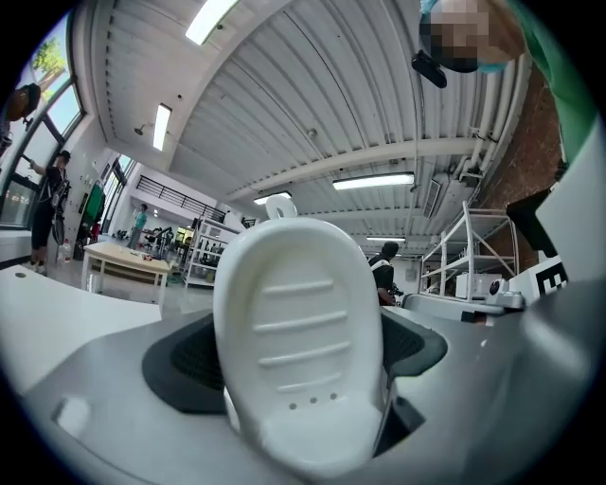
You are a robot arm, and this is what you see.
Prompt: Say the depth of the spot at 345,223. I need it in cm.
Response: 471.6 cm from the camera.

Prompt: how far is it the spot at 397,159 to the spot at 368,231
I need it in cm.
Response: It's about 355.1 cm.

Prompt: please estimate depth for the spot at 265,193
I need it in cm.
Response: 378.7 cm, roughly.

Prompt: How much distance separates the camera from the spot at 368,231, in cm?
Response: About 499.5 cm.

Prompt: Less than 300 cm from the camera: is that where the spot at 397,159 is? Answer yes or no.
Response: Yes

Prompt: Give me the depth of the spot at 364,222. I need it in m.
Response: About 4.316 m from the camera.

